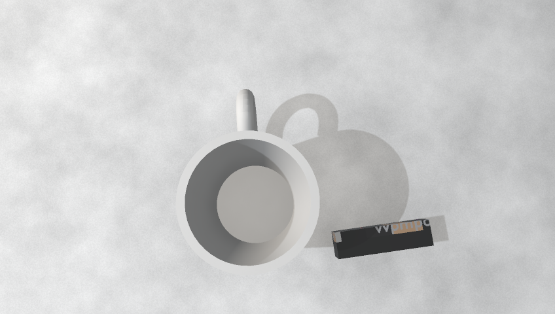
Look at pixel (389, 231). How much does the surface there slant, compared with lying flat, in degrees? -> 0°
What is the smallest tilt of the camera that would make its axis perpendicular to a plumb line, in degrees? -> 83°
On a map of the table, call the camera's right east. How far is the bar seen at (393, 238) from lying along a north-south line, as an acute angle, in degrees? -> 83°
